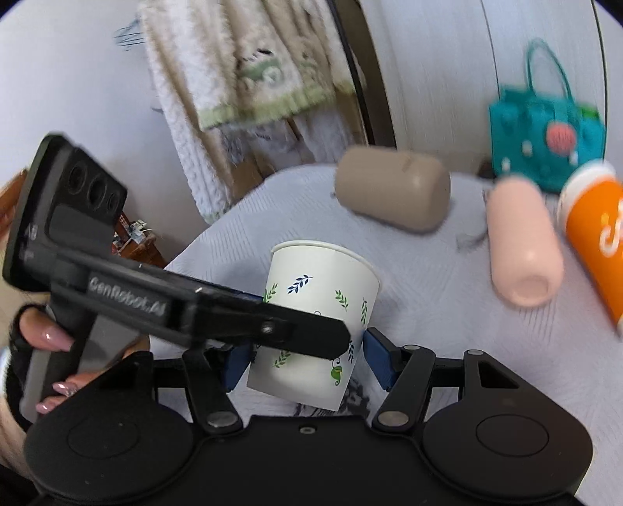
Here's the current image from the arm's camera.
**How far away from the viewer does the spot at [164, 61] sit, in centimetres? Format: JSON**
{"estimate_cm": 65.0}

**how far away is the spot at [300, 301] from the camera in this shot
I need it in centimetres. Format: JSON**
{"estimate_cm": 13.1}

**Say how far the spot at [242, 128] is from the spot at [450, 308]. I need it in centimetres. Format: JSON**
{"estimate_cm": 70.0}

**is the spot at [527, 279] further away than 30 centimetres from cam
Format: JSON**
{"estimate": false}

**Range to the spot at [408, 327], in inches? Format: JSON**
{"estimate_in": 8.0}

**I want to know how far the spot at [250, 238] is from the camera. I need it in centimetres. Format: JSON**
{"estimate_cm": 35.8}

